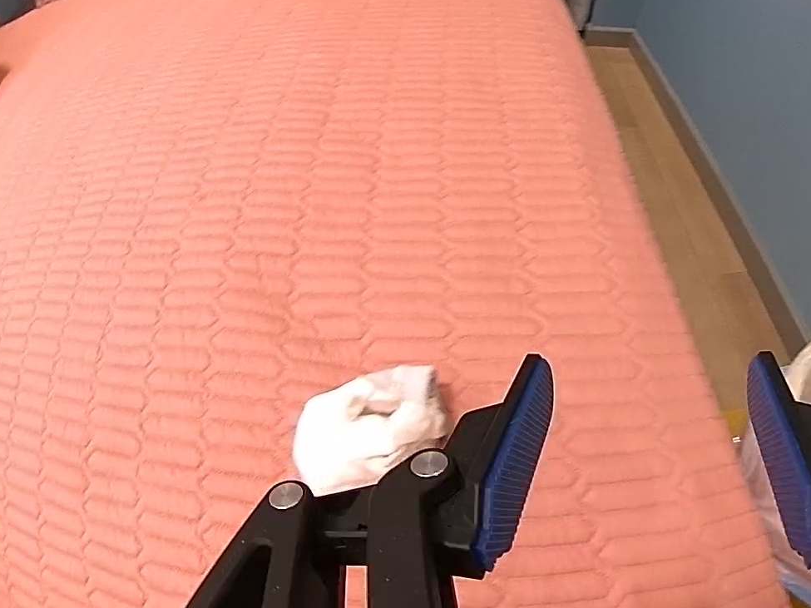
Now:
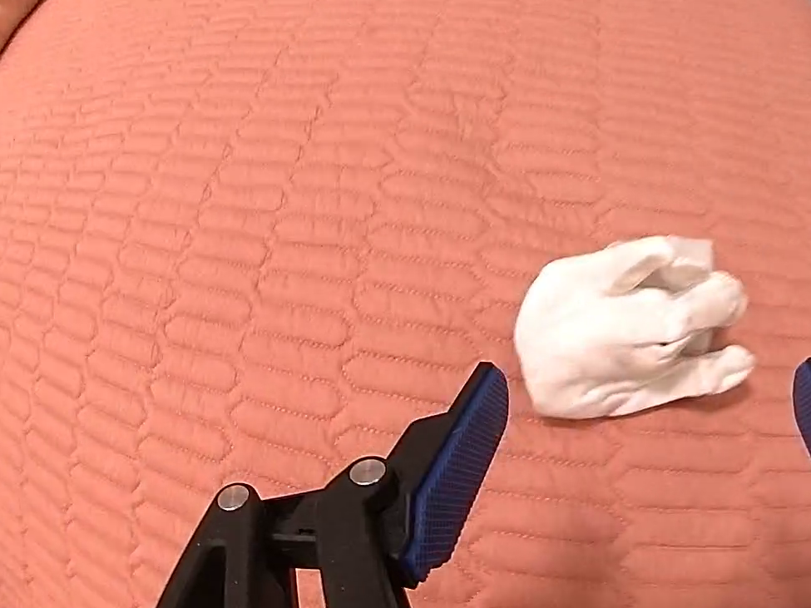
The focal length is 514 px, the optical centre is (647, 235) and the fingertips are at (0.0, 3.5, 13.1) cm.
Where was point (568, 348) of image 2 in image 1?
[328, 461]
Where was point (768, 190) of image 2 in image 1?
[508, 302]
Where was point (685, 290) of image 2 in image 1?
[391, 415]
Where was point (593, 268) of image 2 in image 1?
[335, 401]
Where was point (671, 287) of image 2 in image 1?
[383, 413]
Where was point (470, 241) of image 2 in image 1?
[272, 381]
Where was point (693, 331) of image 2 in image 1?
[402, 445]
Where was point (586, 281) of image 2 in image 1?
[333, 411]
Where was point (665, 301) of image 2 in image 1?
[382, 423]
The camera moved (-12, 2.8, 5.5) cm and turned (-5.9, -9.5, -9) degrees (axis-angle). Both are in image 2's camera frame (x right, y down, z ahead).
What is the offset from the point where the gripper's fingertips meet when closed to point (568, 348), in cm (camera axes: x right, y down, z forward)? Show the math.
In image 1: (328, 461)
Lens distortion: too large to triangulate
Estimated depth ≈ 20.7 cm
Right of the camera = (x - centre x) × depth / focal length = (568 - 647) × 20.7 / 514 = -3.2 cm
Down from the camera = (y - centre y) × depth / focal length = (348 - 235) × 20.7 / 514 = 4.6 cm
From the fingertips = (right, down, depth) - fingertips = (-3.2, 4.6, 20.7) - (0.0, 3.5, 13.1) = (-3.2, 1.1, 7.6) cm
Would closing now pinch that exact spot? no
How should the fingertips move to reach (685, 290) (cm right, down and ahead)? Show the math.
In image 1: (391, 415)
Lens distortion: too large to triangulate
Estimated depth ≈ 20.5 cm
Right of the camera = (x - centre x) × depth / focal length = (685 - 647) × 20.5 / 514 = 1.5 cm
Down from the camera = (y - centre y) × depth / focal length = (290 - 235) × 20.5 / 514 = 2.2 cm
From the fingertips = (right, down, depth) - fingertips = (1.5, 2.2, 20.5) - (0.0, 3.5, 13.1) = (1.5, -1.3, 7.4) cm
Would closing now pinch that exact spot? no
